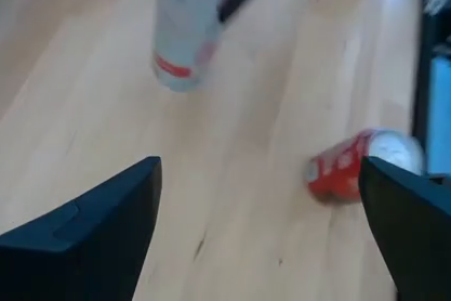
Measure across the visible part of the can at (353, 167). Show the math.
Real span ≈ 12.3 cm
Endpoints: (309, 187), (416, 141)
Span in the image = √((416 - 309)² + (187 - 141)²) = 116 px
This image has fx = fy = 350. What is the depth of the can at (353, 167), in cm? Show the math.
Depth = focal length × real span / span in the image = 350 × 12.3 / 116 = 37.1 cm
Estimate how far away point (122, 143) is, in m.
0.378
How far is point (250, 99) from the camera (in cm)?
43.4
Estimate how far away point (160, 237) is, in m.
0.354
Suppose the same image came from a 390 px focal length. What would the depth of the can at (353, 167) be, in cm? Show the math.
Depth = focal length × real span / span in the image = 390 × 12.3 / 116 = 41.4 cm
